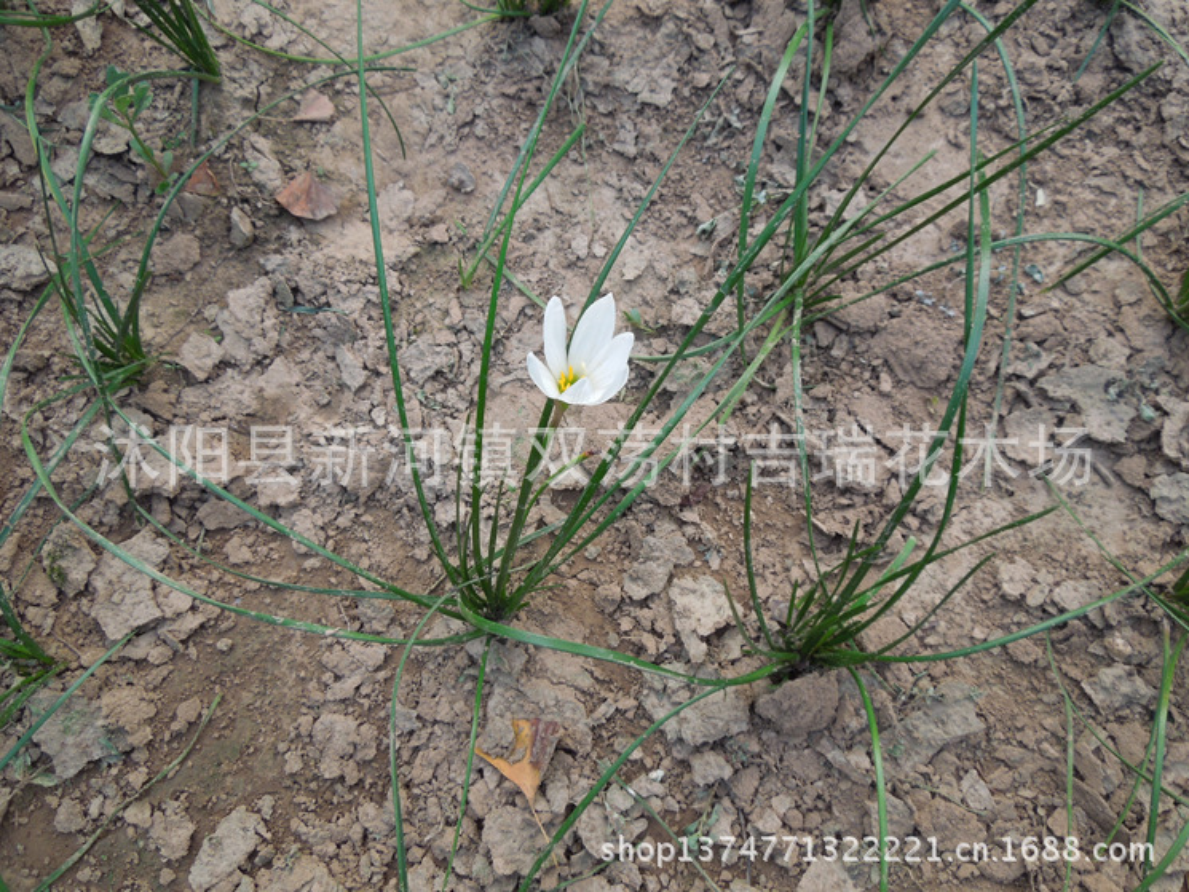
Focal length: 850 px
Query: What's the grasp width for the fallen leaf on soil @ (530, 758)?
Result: 1.2 inches
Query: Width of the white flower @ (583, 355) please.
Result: 1.6 inches
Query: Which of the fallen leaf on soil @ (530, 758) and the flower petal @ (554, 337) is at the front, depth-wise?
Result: The flower petal
